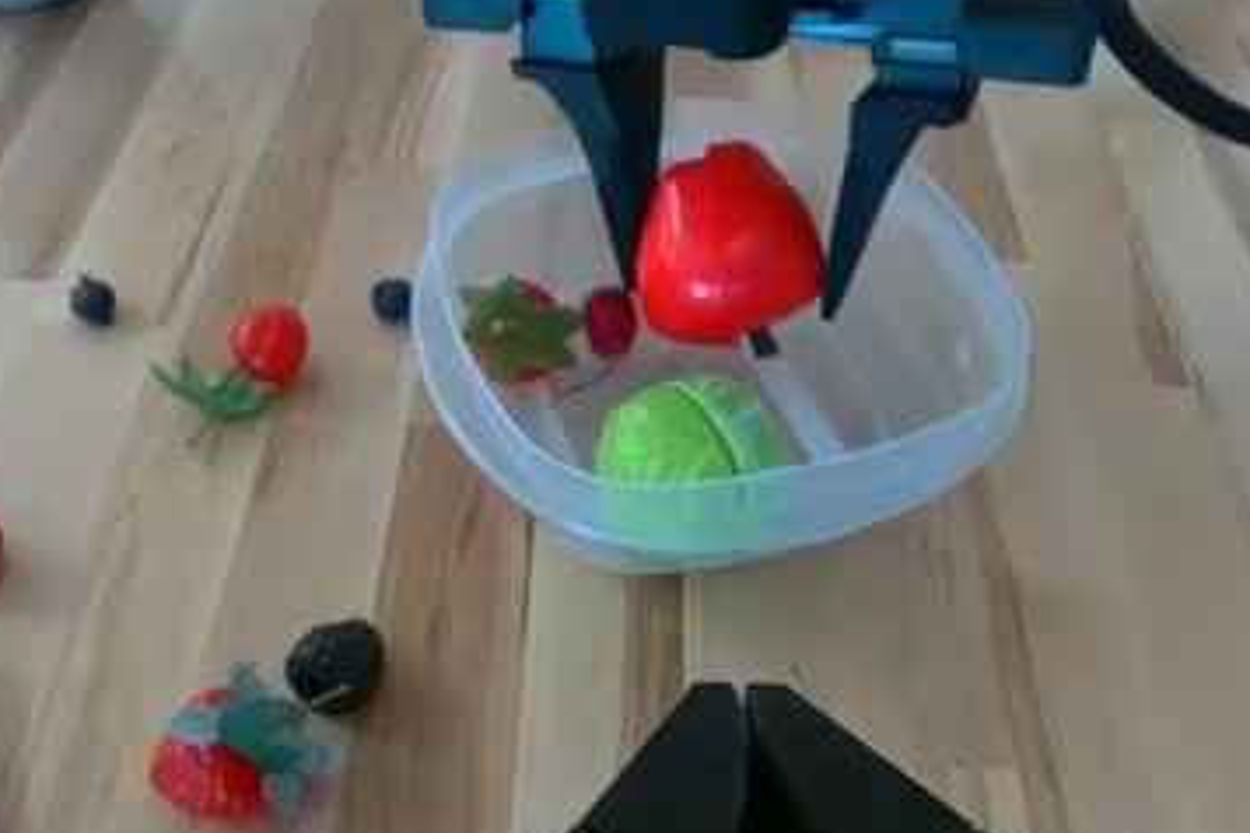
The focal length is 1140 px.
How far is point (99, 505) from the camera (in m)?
0.342
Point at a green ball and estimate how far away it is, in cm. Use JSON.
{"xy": [691, 432], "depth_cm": 30.1}
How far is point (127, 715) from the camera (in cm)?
30.0
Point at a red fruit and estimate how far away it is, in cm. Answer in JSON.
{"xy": [730, 243], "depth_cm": 30.7}
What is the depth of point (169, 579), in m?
0.326
